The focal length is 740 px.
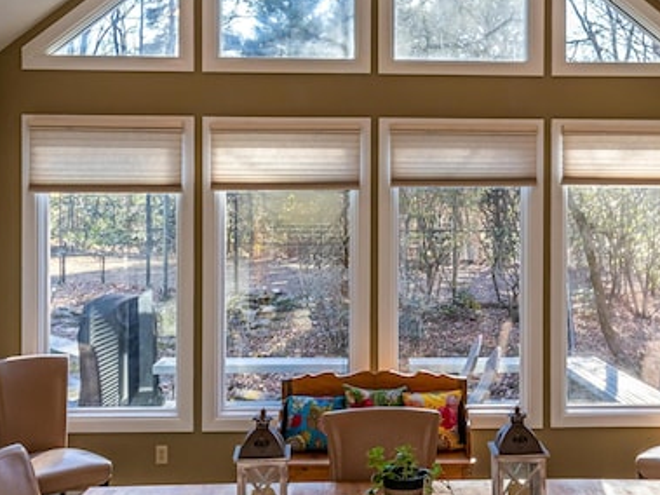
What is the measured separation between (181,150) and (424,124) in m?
1.48

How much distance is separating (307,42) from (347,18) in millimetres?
293

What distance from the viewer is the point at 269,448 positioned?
224 centimetres

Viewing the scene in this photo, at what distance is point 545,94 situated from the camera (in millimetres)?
4513

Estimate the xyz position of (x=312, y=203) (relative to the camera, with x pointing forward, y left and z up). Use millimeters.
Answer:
(4630, 103, 276)

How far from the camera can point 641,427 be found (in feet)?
14.8

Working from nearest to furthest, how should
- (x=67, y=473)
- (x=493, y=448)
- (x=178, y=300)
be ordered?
1. (x=493, y=448)
2. (x=67, y=473)
3. (x=178, y=300)

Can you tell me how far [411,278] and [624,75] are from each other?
1842 millimetres

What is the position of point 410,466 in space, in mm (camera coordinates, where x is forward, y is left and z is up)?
(2101, -231, -625)

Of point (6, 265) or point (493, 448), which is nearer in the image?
point (493, 448)

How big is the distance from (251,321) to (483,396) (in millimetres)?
1533

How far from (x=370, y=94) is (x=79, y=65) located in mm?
1762

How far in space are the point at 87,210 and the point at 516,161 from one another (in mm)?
2671

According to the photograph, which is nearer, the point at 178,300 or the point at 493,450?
the point at 493,450

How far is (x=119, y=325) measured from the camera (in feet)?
15.5

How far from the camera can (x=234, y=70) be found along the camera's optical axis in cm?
458

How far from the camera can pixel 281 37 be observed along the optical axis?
461 cm

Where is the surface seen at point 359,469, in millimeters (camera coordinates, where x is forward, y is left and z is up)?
(2876, -118, -865)

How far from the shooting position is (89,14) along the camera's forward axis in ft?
15.2

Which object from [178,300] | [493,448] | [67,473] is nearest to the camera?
[493,448]

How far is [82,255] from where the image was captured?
4.75 meters

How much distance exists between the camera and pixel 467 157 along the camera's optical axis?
451 centimetres
